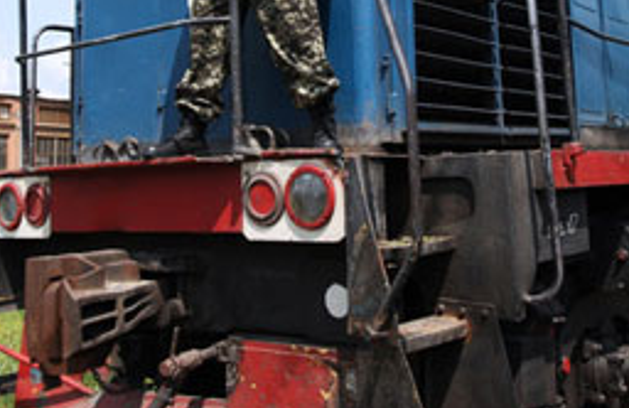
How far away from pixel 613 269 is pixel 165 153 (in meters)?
2.14

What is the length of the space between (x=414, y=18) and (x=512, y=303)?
4.34 ft

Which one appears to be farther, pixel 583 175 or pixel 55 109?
pixel 55 109

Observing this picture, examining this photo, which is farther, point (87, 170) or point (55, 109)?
point (55, 109)

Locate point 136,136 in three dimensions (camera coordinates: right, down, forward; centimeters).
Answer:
(-91, -34, 406)

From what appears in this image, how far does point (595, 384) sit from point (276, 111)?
1.89 metres

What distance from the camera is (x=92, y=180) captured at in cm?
330

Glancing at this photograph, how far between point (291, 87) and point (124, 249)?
3.38 feet

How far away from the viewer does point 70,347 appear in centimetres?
264

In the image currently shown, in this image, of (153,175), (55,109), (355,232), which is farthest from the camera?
(55,109)

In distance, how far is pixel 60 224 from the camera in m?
3.45

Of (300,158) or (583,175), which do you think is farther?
(583,175)

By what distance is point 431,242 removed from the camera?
9.59 ft

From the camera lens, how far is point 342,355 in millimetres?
2868

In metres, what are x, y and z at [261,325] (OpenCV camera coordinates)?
(-0.21, 0.47, 3.21)

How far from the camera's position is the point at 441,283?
309cm

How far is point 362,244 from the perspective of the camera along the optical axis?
2.63m

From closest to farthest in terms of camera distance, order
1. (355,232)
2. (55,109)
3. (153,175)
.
(355,232) → (153,175) → (55,109)

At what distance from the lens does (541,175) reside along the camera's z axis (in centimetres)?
301

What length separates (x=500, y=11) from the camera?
4.25m

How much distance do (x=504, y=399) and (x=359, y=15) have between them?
1514 millimetres

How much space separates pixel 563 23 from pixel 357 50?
2.72 ft

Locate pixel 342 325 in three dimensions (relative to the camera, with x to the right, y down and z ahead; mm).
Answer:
(88, 430, 3021)
